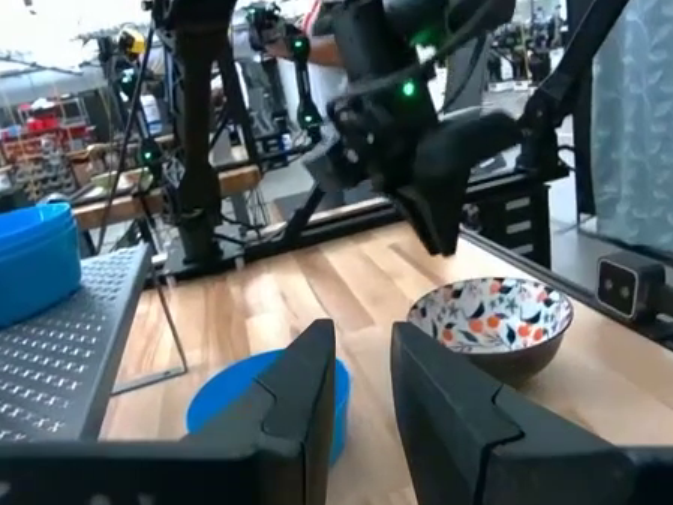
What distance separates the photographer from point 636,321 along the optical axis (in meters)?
0.422

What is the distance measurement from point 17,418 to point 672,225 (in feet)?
9.856

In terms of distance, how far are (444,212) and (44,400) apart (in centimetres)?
29.8

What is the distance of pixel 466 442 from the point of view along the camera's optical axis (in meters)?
0.065

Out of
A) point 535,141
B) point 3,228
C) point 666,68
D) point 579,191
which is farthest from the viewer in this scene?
point 579,191

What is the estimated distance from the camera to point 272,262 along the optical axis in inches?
30.43

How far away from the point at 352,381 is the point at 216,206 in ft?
1.408

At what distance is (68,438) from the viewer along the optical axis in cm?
18.9

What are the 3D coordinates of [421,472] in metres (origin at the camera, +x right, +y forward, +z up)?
(0.015, 0.084, -0.038)

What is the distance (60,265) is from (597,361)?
42.3 cm

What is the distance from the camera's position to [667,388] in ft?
1.149

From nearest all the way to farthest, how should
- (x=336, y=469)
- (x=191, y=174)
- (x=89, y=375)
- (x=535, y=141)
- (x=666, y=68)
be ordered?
(x=89, y=375), (x=336, y=469), (x=191, y=174), (x=535, y=141), (x=666, y=68)

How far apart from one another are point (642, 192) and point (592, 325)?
2642 mm

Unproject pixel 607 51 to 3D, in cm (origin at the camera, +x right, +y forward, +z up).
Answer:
(138.5, 250.7, 102.7)

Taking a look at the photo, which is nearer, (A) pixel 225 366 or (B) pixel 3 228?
(B) pixel 3 228

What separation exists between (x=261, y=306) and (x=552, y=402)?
0.370 m

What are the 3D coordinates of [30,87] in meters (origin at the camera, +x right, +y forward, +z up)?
(-2.353, 3.673, 1.268)

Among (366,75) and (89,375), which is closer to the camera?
(89,375)

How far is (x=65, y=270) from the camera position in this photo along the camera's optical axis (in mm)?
354

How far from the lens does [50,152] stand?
12.526 ft

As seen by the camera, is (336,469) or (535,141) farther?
(535,141)

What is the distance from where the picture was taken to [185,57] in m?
0.567

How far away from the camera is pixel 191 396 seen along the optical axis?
0.459 m
